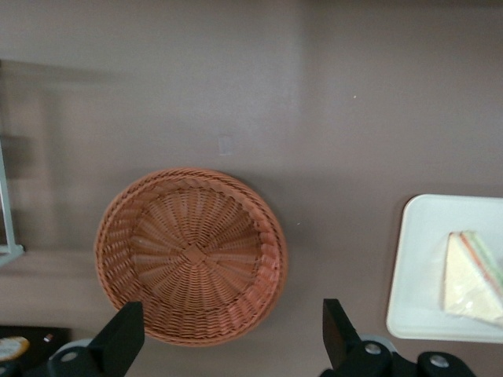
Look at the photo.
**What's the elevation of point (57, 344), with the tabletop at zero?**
18 mm.

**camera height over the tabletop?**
501 mm.

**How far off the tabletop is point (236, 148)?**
0 mm.

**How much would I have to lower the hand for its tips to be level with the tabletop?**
349 mm.

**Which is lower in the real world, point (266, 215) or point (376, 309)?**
Point (376, 309).

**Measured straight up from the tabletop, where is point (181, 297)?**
16 mm.

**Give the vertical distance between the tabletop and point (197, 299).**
16 mm.

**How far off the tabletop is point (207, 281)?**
16 mm.

